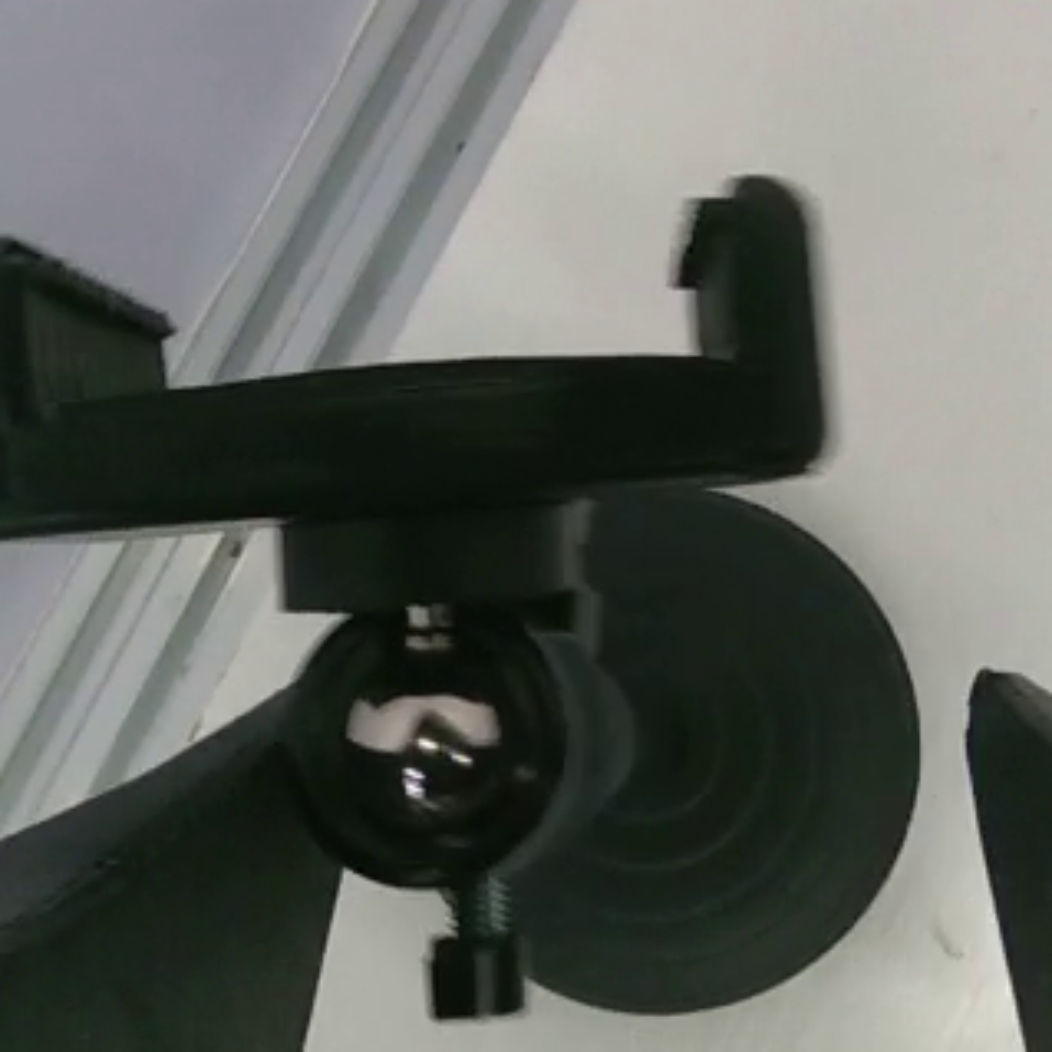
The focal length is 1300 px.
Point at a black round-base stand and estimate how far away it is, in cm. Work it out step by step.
Pixel: (746, 842)
Edge pixels: (681, 1010), (783, 519)
Apparent size = sqrt((783 - 681)**2 + (1010 - 519)**2) = 501 px
Physical size ~ 10.6 cm
Distance = focal length * physical size / apparent size = 1300 * 10.6 / 501 = 27.5 cm
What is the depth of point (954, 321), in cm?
29.5
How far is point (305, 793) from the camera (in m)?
0.11
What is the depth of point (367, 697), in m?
0.11
